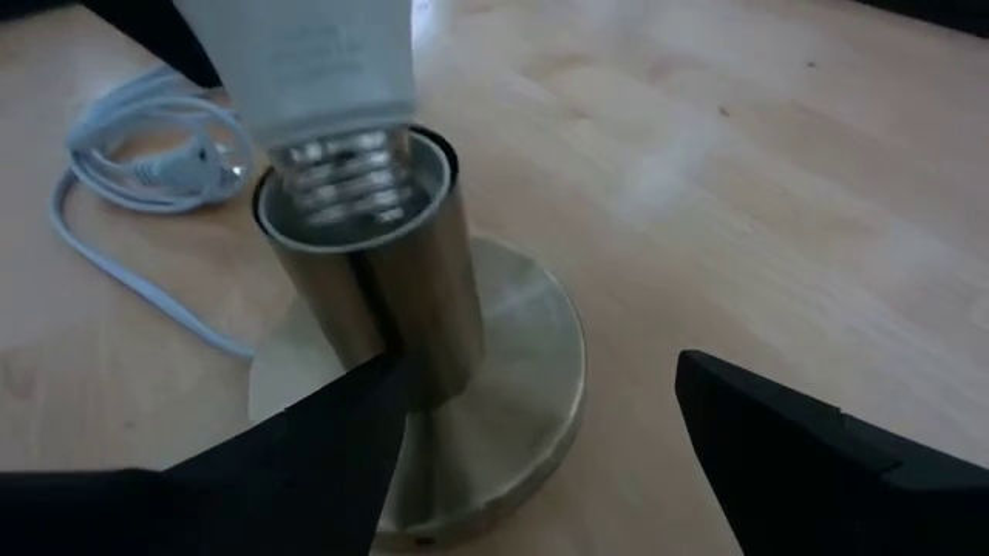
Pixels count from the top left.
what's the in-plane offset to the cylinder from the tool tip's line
Left 3.2 cm, then up 2.1 cm.
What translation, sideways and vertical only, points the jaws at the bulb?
Left 4.1 cm, then up 6.2 cm.
